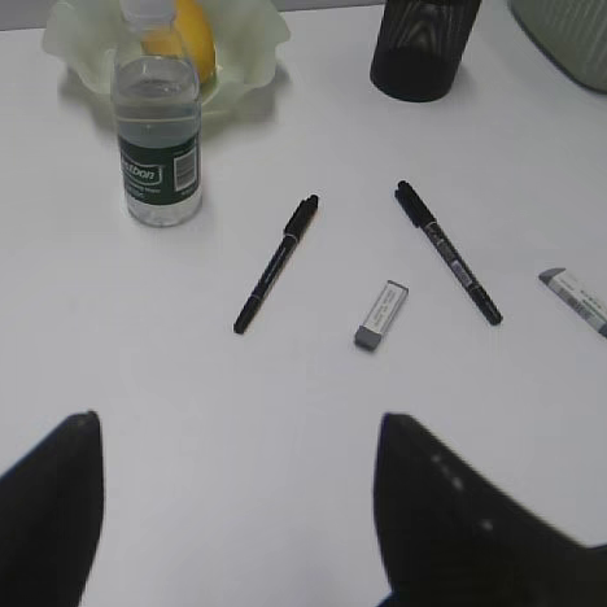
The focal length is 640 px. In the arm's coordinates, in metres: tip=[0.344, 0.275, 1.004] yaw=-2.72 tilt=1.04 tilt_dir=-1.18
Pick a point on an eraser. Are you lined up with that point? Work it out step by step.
Eraser: at (371, 331)
Going straight down, the gripper lands: below the picture
Gap right in the picture ≈ 0.104 m
Gap up in the picture ≈ 0.188 m
Picture right, in the arm's axes = (cos(yaw), sin(yaw)) = (cos(-2.72), sin(-2.72)) = (-0.912, -0.409)
Picture up, in the arm's axes = (-sin(yaw), cos(yaw)) = (0.409, -0.912)
Move = gap right × picture right + gap up × picture up = 0.104 × (-0.912, -0.409) + 0.188 × (0.409, -0.912) = (-0.018, -0.214) m
Target = tip + move = (0.344, 0.275) + (-0.018, -0.214) = (0.326, 0.061) m
Distance to move = √((-0.018)² + (-0.214)²) = 0.215 m
Lined up (within 0.02 m)? 0.215 ≥ 0.02, so no
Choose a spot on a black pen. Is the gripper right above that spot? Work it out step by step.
Black pen: at (418, 210)
Going straight down, the gripper lands: below the picture
Gap right in the picture ≈ 0.156 m
Gap up in the picture ≈ 0.302 m
Picture right, in the arm's axes = (cos(yaw), sin(yaw)) = (cos(-2.72), sin(-2.72)) = (-0.912, -0.409)
Picture up, in the arm's axes = (-sin(yaw), cos(yaw)) = (0.409, -0.912)
Move = gap right × picture right + gap up × picture up = 0.156 × (-0.912, -0.409) + 0.302 × (0.409, -0.912) = (-0.019, -0.339) m
Target = tip + move = (0.344, 0.275) + (-0.019, -0.339) = (0.325, -0.064) m
Distance to move = √((-0.019)² + (-0.339)²) = 0.340 m
Lined up (within 0.02 m)? 0.340 ≥ 0.02, so no
